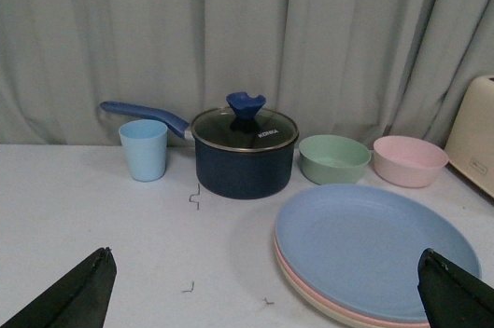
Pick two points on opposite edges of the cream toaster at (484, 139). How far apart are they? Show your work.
True span: about 18.9 cm
Edge pixels: (484, 76), (484, 191)
Apparent span = 191 - 76 = 115 px
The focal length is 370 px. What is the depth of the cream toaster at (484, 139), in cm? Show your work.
Depth = focal length * true span / apparent span = 370 * 18.9 / 115 = 60.8 cm
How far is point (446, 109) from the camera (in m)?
0.669
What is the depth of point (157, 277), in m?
0.432
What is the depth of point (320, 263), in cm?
44.3
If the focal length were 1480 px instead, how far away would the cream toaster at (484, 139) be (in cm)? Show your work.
Depth = focal length * true span / apparent span = 1480 * 18.9 / 115 = 243.2 cm
